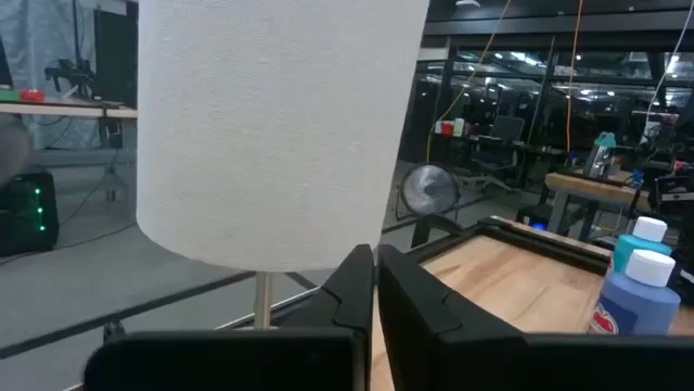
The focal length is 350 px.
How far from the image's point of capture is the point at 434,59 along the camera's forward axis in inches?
183.14

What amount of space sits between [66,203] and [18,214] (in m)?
0.70

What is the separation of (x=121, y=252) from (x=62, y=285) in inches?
16.77

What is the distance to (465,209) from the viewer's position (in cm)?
382.6

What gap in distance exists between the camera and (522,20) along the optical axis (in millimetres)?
3976

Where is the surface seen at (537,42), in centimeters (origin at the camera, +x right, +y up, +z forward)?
(215.2, 178.8, 398.8)

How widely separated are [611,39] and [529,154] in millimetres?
1374

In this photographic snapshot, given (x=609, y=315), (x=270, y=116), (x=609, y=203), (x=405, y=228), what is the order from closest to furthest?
1. (x=270, y=116)
2. (x=609, y=315)
3. (x=609, y=203)
4. (x=405, y=228)

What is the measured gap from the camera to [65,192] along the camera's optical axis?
2.99 meters

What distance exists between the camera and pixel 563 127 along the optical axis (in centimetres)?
394.6

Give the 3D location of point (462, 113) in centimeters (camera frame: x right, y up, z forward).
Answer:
(148.9, 112.7, 461.9)

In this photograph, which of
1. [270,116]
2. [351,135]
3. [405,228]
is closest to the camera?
[270,116]

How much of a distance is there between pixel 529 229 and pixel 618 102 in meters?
3.77

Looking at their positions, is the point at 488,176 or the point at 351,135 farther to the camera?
the point at 488,176

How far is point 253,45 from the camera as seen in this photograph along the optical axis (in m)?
0.14

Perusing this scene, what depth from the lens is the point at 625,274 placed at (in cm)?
29.3

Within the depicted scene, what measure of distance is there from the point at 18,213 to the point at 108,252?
564 mm

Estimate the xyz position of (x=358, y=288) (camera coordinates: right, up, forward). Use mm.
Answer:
(2, -19, 75)

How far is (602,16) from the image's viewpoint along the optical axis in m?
3.54

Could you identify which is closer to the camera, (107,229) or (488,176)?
(107,229)

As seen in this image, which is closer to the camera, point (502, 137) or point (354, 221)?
point (354, 221)

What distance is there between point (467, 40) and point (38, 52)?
443.0cm

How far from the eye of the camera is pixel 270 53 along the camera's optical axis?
0.485 ft
